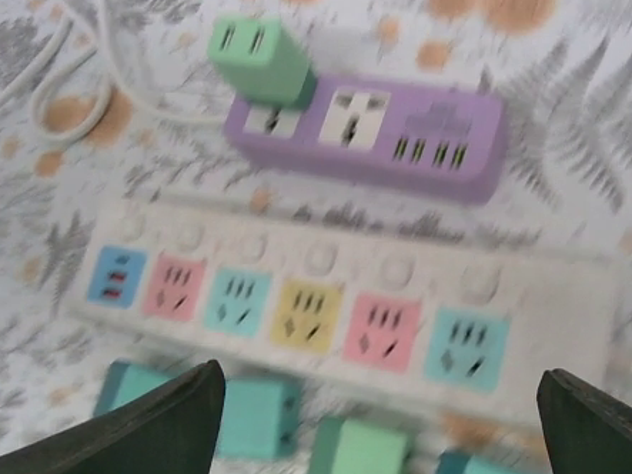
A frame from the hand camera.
distance left right from fingers to the purple socket strip seen at (x=407, y=137)?
Right by 0.5 inches.
For alignment with the plug seen at (x=251, y=52), would you move the gripper left or right?
Left.
Distance from the jaw tips to the plug seen at (x=251, y=52) along the approach axis?
7.7 inches.
